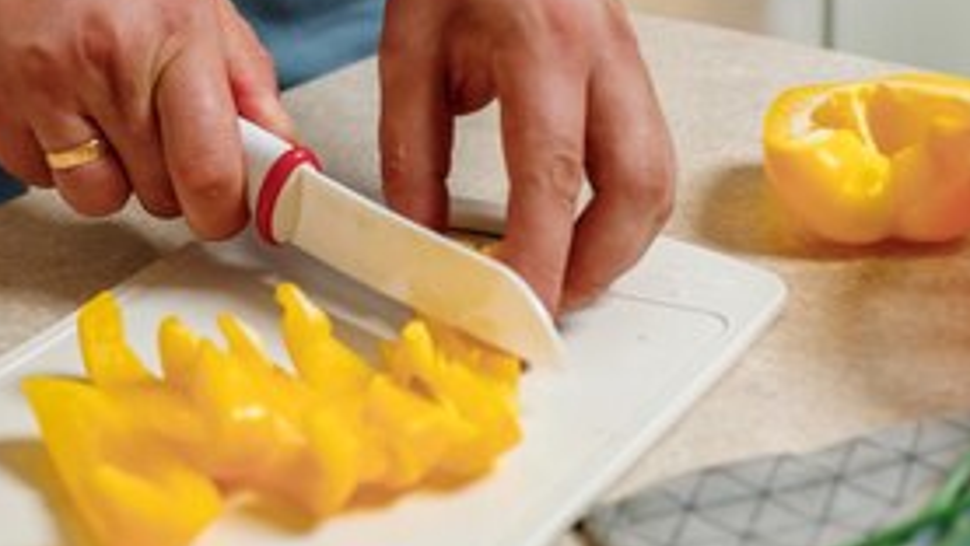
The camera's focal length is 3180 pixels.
The distance from the camera to the knife at pixel x=390, y=250 is one hundred twelve centimetres.
